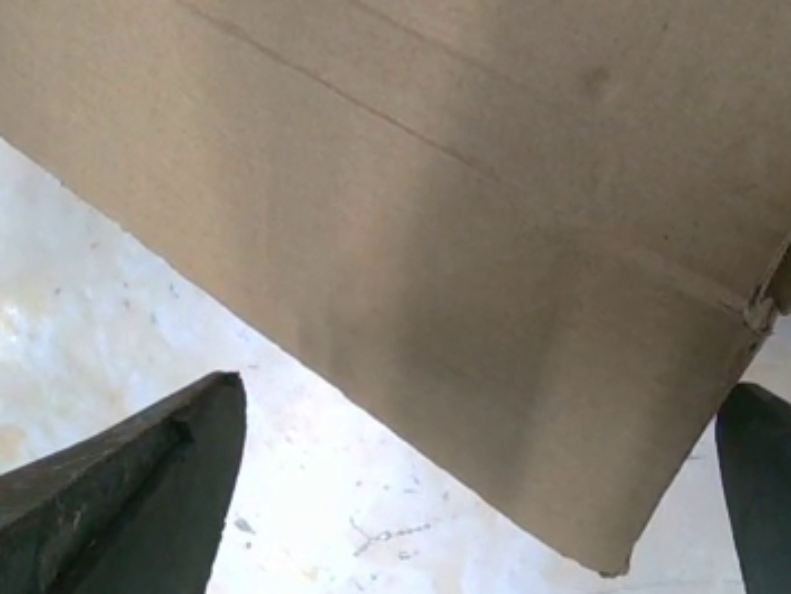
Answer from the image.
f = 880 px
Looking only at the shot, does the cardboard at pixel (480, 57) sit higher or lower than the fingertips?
higher
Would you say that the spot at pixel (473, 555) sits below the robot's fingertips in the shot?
yes
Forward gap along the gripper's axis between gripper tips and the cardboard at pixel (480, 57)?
0.8 inches
